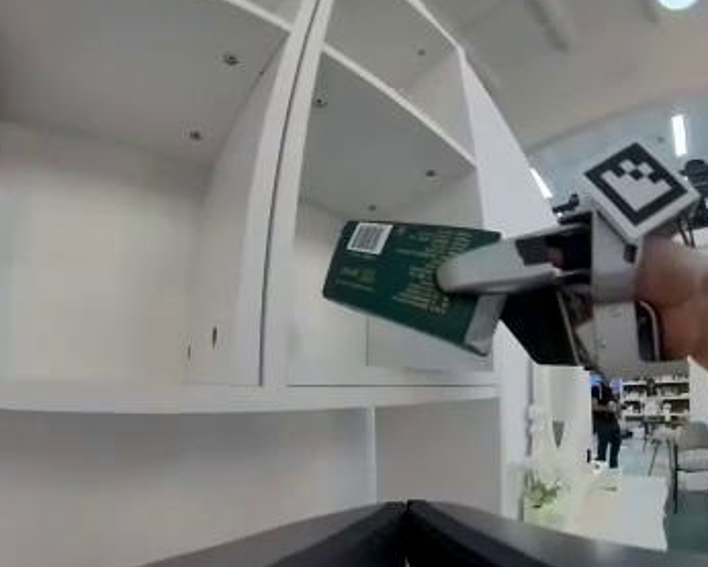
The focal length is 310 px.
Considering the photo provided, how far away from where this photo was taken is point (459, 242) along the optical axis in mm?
225

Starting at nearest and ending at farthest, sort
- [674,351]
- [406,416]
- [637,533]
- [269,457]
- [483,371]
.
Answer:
[674,351] → [483,371] → [269,457] → [406,416] → [637,533]

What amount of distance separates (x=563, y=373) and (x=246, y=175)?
5.254 ft

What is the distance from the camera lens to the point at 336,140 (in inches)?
15.82

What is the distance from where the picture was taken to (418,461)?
15.90 inches

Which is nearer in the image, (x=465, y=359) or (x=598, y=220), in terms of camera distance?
(x=598, y=220)

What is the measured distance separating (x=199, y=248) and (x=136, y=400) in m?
0.266

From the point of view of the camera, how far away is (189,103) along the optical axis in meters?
0.338

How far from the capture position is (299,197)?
52.4cm

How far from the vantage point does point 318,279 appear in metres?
0.512

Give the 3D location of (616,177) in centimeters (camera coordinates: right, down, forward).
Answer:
(16.3, -7.9, 15.8)

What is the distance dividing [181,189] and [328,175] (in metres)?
0.207

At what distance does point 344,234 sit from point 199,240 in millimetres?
194

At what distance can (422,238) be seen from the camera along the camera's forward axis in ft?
0.815

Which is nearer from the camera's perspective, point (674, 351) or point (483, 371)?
point (674, 351)

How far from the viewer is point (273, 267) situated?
19.9 centimetres

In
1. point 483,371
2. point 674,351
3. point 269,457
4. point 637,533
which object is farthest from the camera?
point 637,533

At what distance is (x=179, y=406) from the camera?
0.142 meters

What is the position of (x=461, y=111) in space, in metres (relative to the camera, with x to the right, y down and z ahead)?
(0.164, -0.290, 0.477)

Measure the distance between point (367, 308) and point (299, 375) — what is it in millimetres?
94

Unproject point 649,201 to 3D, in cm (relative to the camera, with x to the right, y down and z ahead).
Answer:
(17.7, -6.3, 14.3)

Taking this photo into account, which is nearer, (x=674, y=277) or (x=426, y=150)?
(x=674, y=277)

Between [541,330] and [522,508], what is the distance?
0.909 m
